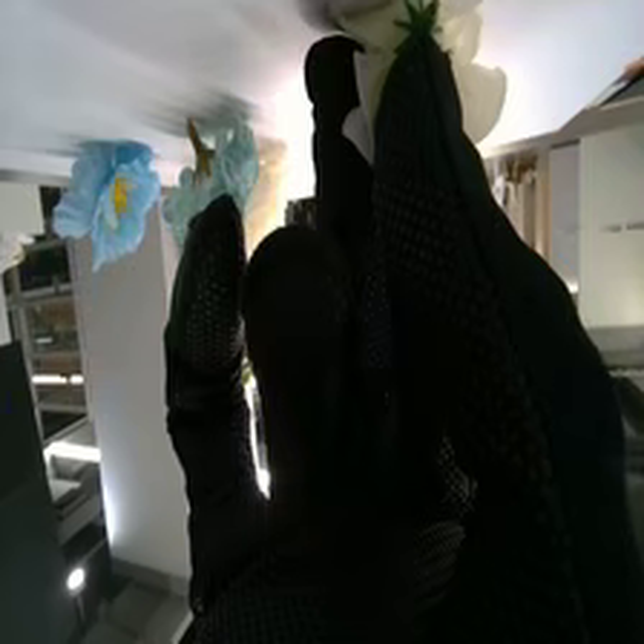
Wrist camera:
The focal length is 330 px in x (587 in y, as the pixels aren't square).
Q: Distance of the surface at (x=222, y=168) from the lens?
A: That's 14.7 cm.
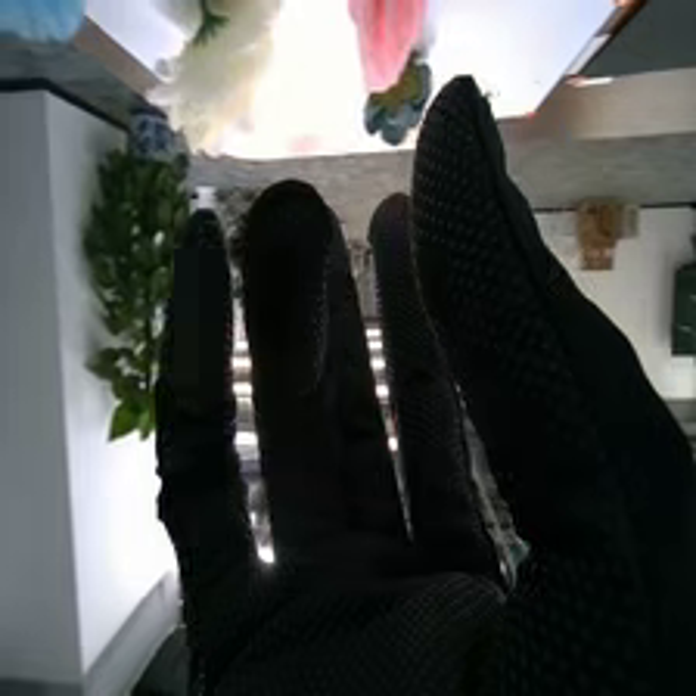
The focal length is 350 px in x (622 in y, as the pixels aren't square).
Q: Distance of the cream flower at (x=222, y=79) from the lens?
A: That's 18.9 cm.
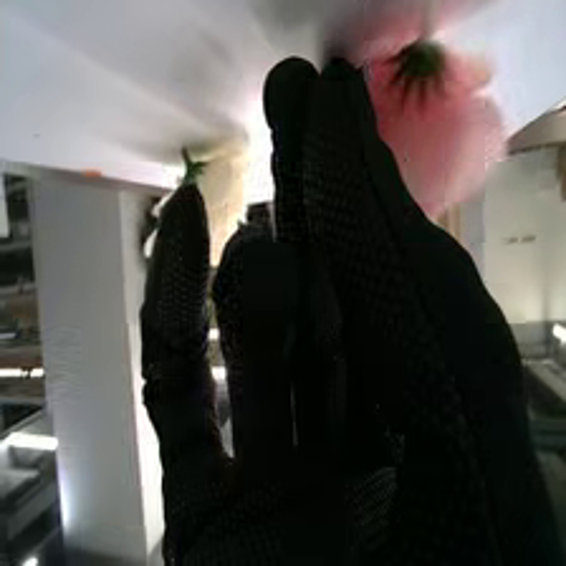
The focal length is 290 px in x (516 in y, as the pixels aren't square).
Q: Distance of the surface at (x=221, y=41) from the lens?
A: That's 10.2 cm.
